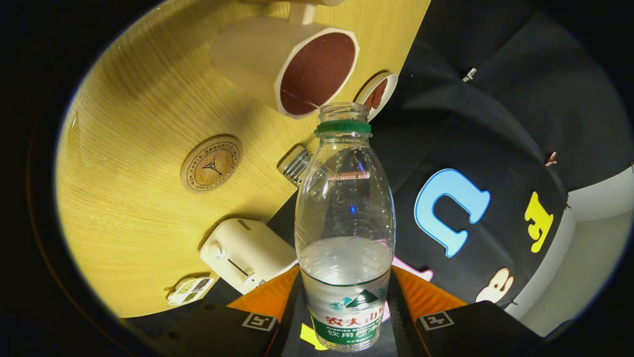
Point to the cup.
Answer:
[294,63]

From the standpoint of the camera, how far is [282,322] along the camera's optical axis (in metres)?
0.069

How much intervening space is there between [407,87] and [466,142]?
14.76 inches

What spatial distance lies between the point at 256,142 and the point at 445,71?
0.941 m

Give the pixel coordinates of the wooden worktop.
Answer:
(135, 139)

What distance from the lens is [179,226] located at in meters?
0.242

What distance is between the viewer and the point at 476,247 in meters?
0.568

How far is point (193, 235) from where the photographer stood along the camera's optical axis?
0.928ft

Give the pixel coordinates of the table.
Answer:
[135, 201]

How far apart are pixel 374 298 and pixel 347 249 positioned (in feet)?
0.140

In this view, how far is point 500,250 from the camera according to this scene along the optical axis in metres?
0.544

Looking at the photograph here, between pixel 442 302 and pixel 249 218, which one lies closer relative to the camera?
pixel 442 302

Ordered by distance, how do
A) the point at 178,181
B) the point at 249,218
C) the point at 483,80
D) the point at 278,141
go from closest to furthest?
the point at 178,181 → the point at 278,141 → the point at 249,218 → the point at 483,80

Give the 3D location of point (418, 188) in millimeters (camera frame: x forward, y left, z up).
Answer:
(644, -358, -39)

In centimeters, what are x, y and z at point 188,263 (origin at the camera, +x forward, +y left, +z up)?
(30.7, 26.7, -18.6)

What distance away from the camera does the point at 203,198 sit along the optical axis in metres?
0.258

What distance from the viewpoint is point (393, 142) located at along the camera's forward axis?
2.276ft

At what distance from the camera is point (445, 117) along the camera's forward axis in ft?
2.302

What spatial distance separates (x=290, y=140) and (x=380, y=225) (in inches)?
11.98

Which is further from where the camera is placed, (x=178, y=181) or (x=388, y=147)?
(x=388, y=147)
